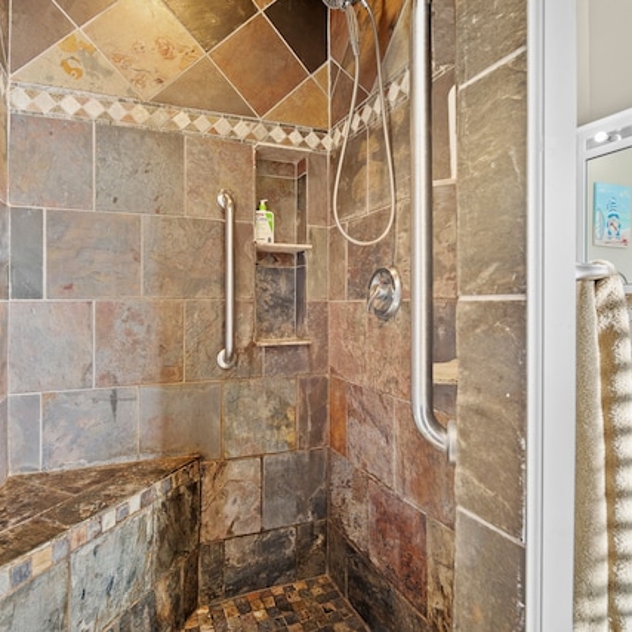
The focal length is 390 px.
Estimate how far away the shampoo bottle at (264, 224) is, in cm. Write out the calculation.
Edge pixels: (264, 199), (264, 243)
Physical span ~ 17.7 cm
Span in pixels = 243 - 199 = 44 px
Depth = focal length * physical span / span in pixels = 390 * 17.7 / 44 = 156.9 cm
